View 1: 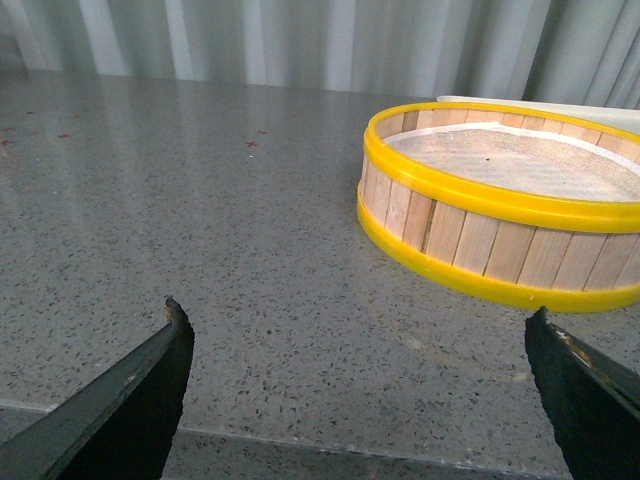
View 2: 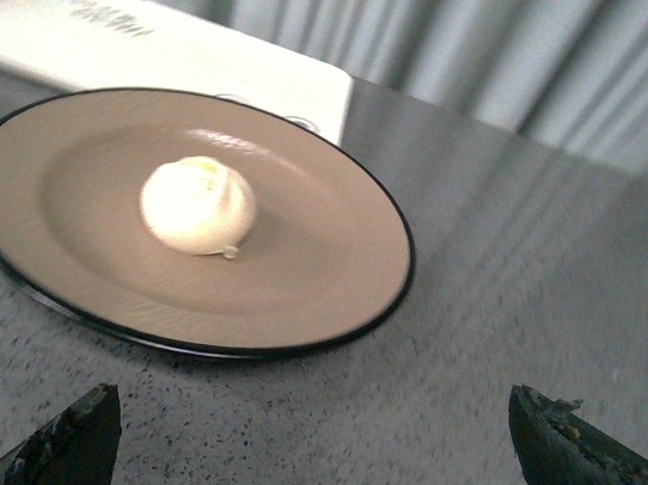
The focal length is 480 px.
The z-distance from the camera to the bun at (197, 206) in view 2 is 22.4 centimetres.
